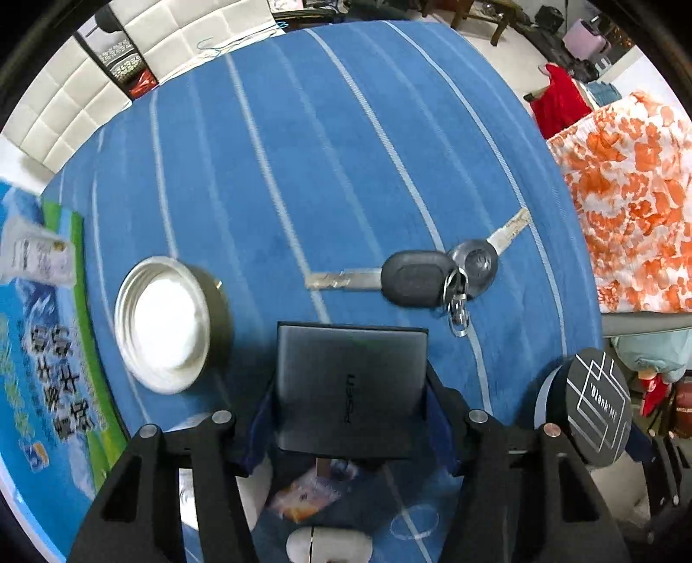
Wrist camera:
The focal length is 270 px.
Question: What's the depth to the spot at x=557, y=382? Tell me briefly.
Answer: The spot at x=557, y=382 appears at a camera distance of 0.105m.

Question: distance camera the spot at x=136, y=241
Tell me briefly.
Answer: The depth of the spot at x=136, y=241 is 0.126m.

Question: Is the spot at x=221, y=343 in excess of 0.07m from the lens?
Answer: yes

Question: please estimate depth for the spot at x=384, y=93
Tell me briefly.
Answer: From the lens, the spot at x=384, y=93 is about 0.133m away.

Question: Give me the range from the camera to the spot at x=379, y=208. Tell me briefly.
Answer: The camera is separated from the spot at x=379, y=208 by 0.131m.

Question: In this picture, how far from the camera is the spot at x=372, y=96? Tell me briefly.
Answer: The camera is separated from the spot at x=372, y=96 by 0.133m.

